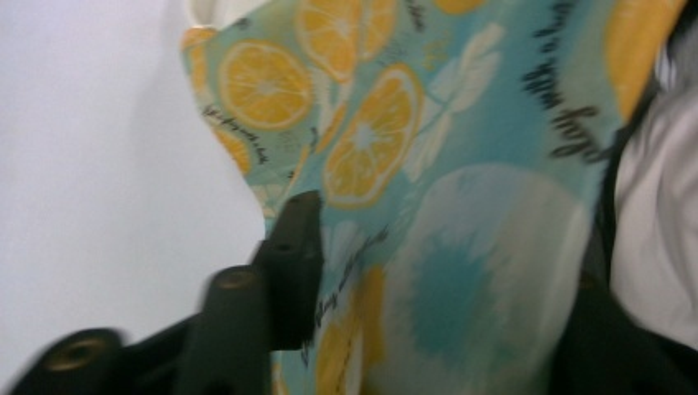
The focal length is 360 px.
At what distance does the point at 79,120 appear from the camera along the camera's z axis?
273 millimetres

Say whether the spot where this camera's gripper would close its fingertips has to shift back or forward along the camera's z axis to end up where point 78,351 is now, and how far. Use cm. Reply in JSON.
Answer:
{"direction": "back", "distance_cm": 5.2}

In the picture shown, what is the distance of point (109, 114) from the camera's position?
0.911 ft

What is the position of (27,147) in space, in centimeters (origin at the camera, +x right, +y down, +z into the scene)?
(-24.2, -3.8, 26.6)

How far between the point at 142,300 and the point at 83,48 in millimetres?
202

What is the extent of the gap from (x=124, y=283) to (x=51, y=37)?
0.198 m

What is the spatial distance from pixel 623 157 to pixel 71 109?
586 mm

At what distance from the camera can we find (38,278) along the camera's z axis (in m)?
0.263

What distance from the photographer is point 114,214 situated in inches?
10.80

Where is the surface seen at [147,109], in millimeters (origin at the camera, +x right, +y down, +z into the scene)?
(-161, -71, 283)

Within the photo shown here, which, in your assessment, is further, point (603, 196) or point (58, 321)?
point (603, 196)

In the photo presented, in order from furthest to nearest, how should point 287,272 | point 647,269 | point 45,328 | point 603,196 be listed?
point 603,196 > point 647,269 > point 45,328 > point 287,272

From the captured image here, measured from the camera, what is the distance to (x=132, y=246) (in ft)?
0.904

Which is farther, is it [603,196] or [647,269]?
[603,196]

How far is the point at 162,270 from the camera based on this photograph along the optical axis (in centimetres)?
27.8

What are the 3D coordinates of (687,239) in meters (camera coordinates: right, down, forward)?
(0.364, 0.045, 0.382)

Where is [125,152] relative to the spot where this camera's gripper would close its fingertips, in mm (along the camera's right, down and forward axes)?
(-180, -31, 171)

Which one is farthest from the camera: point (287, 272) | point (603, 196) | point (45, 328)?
point (603, 196)

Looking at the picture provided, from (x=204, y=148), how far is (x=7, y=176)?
0.462 ft

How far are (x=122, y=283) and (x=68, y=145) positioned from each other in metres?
0.114

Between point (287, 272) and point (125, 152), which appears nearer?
point (287, 272)

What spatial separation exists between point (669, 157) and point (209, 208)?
19.31 inches

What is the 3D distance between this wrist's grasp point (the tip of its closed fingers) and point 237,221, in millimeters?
208

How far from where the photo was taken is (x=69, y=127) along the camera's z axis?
0.893 ft

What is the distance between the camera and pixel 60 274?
0.871 ft

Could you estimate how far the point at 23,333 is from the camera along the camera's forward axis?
260 mm

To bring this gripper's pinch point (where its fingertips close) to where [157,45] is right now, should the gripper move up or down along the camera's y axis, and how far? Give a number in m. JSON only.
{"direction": "up", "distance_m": 0.119}
